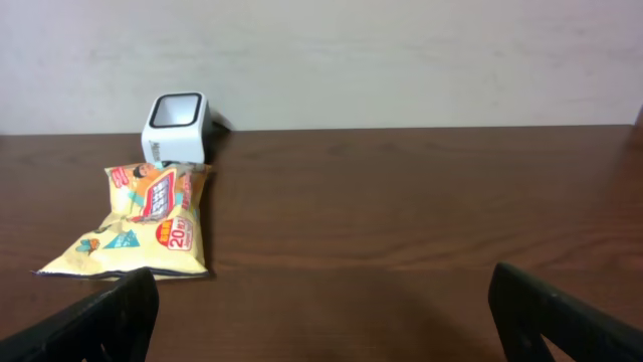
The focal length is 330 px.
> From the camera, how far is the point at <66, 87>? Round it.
About 59 cm.
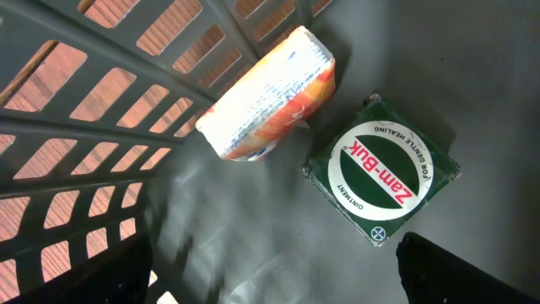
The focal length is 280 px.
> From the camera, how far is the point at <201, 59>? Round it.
About 13 cm.
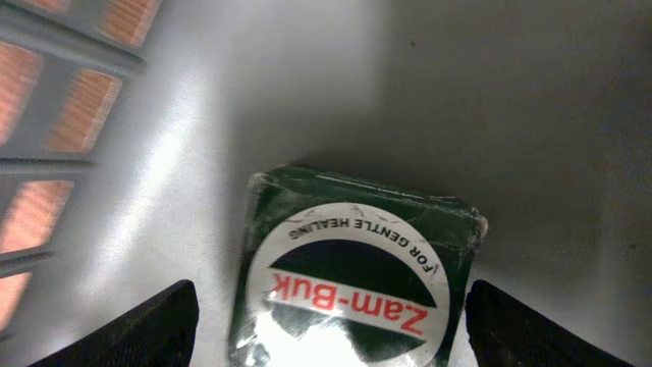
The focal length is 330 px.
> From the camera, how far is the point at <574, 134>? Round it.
About 10 cm.
